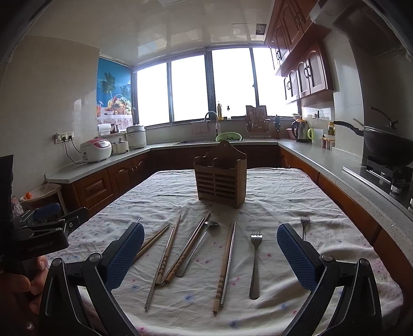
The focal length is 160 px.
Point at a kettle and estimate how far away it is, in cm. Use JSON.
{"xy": [300, 130], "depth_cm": 143.2}
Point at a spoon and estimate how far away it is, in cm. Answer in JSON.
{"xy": [186, 266], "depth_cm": 25.5}
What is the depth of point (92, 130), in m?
1.43
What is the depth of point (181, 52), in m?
1.96
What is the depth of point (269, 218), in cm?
38.1
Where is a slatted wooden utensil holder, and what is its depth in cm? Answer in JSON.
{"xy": [220, 178], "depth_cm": 45.1}
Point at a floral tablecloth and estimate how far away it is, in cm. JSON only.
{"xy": [279, 196], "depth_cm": 48.4}
